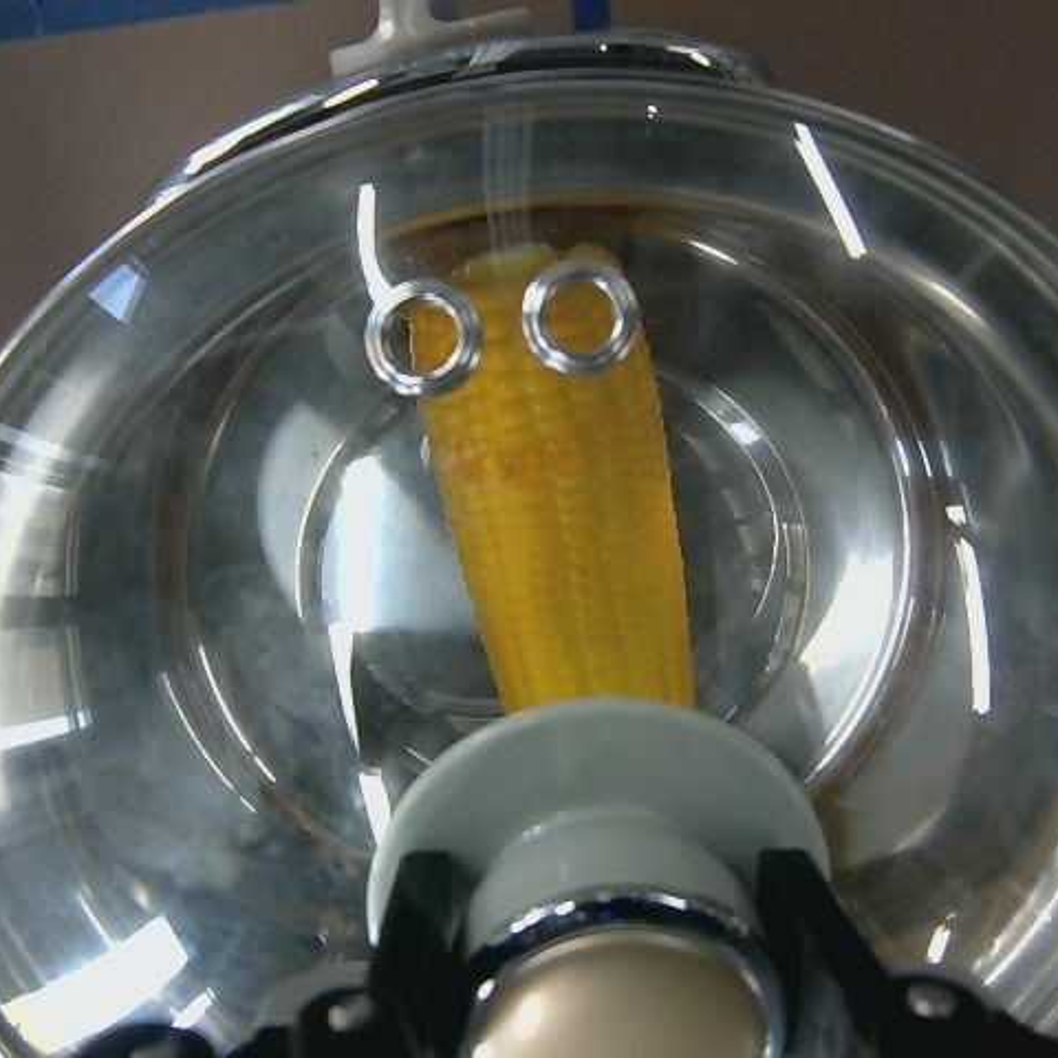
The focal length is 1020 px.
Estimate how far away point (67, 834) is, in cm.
19.9
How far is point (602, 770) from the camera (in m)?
0.146
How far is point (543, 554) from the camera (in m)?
0.214
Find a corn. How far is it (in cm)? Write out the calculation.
Pixel: (549, 461)
Edges: (443, 500), (665, 468)
Apparent size = √((665 − 443)² + (500 − 468)²) = 224 px
Physical size ≈ 4.9 cm
Depth = focal length × physical size ÷ apparent size = 1020 × 4.9 ÷ 224 = 22.3 cm
